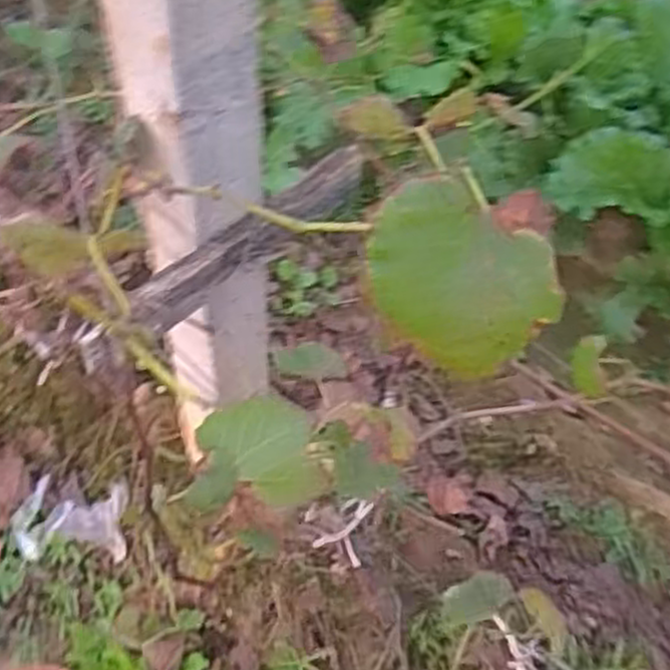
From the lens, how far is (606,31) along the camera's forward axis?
5.042ft

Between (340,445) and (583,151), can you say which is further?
(583,151)

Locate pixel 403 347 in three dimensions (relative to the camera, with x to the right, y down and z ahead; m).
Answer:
(0.136, 0.019, 1.673)

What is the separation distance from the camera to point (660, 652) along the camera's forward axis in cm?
138.0

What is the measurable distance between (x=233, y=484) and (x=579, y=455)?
121.9 centimetres

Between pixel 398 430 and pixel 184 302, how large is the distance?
0.367 metres

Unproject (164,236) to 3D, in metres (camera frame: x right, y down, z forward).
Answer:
(-0.189, -0.111, 0.848)

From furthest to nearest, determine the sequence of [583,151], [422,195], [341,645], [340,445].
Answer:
1. [583,151]
2. [341,645]
3. [340,445]
4. [422,195]

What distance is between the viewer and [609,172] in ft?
4.921

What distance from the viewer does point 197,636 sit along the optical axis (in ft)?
4.364

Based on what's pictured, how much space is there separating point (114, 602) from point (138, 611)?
0.047 m

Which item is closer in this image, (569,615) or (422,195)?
(422,195)

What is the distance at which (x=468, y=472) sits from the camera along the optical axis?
1548 mm

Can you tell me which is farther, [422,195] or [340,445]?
[340,445]

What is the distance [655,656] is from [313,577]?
1.810 ft

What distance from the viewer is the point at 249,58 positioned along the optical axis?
0.699 m

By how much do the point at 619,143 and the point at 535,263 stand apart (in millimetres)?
1331

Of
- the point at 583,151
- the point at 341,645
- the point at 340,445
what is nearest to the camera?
the point at 340,445

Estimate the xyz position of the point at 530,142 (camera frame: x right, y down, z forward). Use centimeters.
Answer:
(39.0, -39.4, 160.3)

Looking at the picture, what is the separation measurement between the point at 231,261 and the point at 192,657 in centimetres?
77.3

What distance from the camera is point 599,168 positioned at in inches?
59.02

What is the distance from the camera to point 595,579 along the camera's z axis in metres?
1.447

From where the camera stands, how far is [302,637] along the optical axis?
131.6 cm
